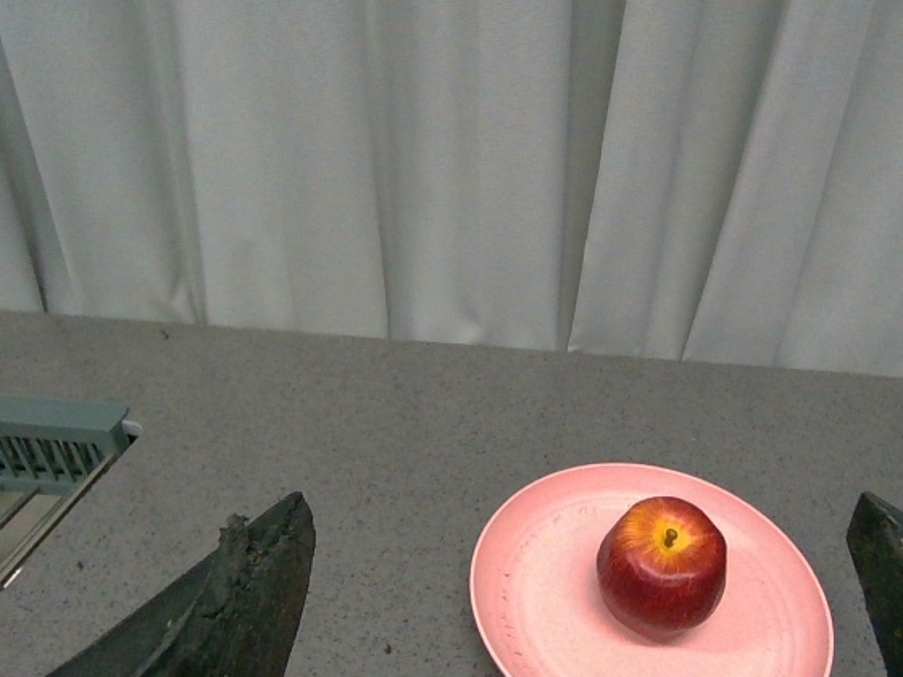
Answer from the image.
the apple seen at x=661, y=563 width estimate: 8.1 cm
